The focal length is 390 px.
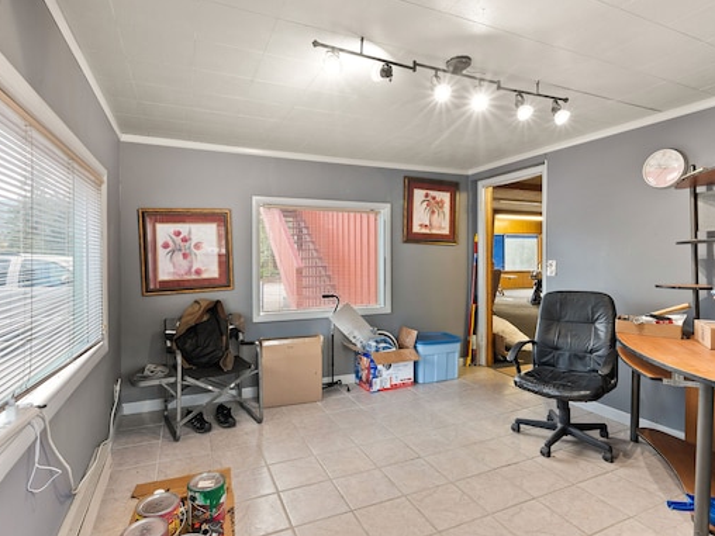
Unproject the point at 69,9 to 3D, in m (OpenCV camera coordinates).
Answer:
(-1.22, -1.10, 1.67)

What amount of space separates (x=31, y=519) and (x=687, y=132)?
166 inches

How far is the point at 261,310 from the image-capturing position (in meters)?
3.86

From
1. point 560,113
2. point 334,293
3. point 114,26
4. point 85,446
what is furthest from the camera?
point 334,293

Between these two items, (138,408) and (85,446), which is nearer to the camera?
(85,446)

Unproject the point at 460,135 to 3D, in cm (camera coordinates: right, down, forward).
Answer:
(92, -117, 345)

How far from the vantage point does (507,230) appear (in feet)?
29.2

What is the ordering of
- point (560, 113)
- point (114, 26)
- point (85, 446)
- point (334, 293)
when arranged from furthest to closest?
point (334, 293)
point (560, 113)
point (85, 446)
point (114, 26)

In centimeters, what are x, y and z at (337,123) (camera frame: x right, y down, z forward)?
(-16, -115, 309)

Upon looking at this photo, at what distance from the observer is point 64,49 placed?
178 centimetres

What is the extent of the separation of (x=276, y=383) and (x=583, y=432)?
96.8 inches

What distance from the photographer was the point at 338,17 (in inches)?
68.4

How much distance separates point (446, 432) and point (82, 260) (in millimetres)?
2704

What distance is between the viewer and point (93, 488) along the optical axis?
214 cm

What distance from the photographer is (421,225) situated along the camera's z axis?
4.60 meters

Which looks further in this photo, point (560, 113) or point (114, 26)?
point (560, 113)

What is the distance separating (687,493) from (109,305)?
3.78 m

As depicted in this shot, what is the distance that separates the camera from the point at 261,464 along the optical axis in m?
2.57

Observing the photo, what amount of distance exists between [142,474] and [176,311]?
4.66ft

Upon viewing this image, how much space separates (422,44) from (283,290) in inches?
105

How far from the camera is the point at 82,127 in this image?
2.12 meters

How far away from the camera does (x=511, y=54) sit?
205 centimetres

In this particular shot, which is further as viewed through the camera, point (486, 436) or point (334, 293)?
point (334, 293)
